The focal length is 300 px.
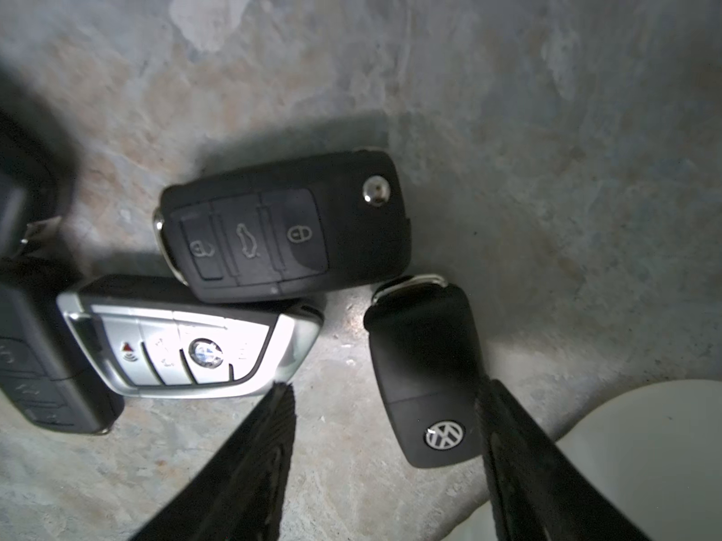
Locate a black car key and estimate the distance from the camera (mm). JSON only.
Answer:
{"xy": [424, 371], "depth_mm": 91}

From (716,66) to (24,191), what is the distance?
185 millimetres

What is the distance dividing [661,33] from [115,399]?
20.1 cm

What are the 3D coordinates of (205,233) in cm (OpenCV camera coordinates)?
(-4.0, -0.9, 8.2)

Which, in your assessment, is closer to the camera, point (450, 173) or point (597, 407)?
point (450, 173)

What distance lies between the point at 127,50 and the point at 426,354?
0.113 m

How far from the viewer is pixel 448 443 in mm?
99

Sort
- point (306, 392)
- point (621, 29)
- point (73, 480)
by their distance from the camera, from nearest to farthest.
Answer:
point (621, 29) < point (306, 392) < point (73, 480)

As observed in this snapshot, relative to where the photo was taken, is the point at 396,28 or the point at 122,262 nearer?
the point at 396,28

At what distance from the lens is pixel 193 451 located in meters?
0.130

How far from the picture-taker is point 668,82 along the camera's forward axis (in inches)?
3.06

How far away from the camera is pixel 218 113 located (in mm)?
88

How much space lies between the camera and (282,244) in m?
0.078

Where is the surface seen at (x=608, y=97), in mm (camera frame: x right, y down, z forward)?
(68, -45, 80)

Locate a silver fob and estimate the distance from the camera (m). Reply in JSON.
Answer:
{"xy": [187, 338], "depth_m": 0.094}

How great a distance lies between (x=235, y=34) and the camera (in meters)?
0.081

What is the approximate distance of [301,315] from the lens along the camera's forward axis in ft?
0.305

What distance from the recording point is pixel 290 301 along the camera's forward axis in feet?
0.317

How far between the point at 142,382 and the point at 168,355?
0.66 inches
